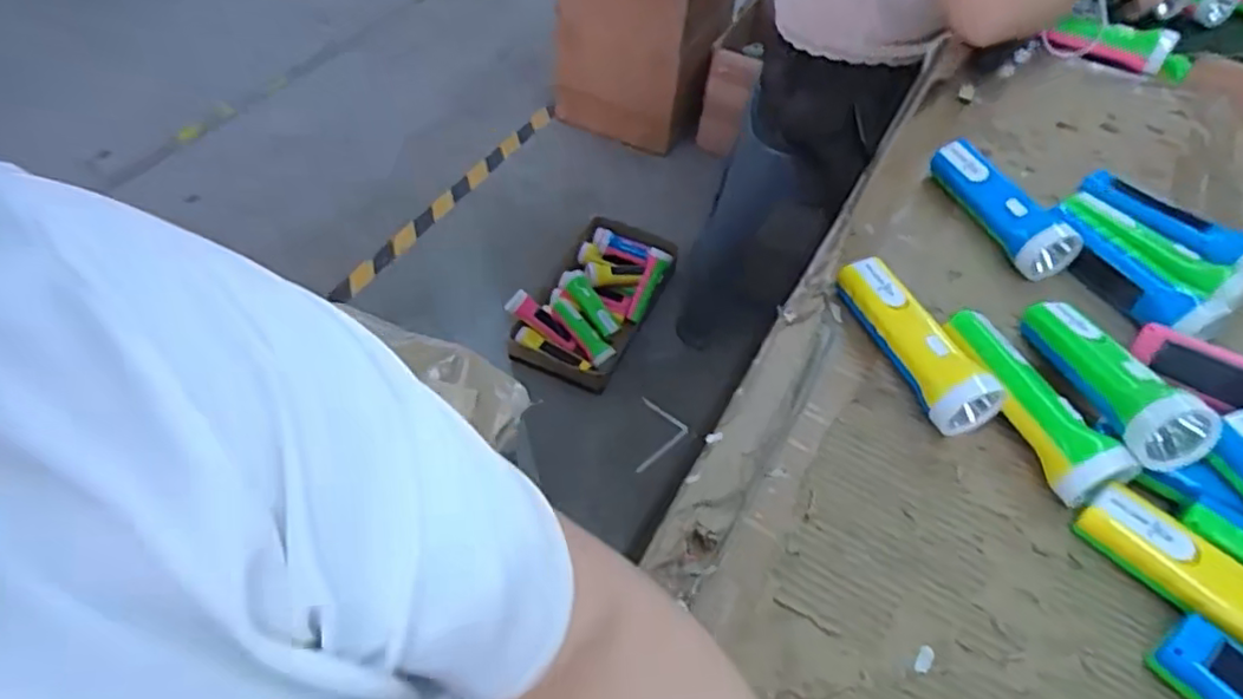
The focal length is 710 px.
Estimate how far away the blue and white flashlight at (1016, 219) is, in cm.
68.1
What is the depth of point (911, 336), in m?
0.55
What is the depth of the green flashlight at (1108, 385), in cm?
54.2
